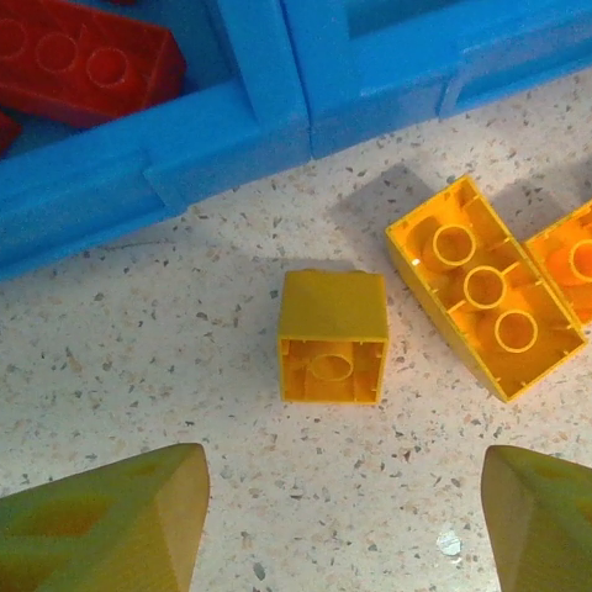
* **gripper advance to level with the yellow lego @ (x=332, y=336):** 47 millimeters
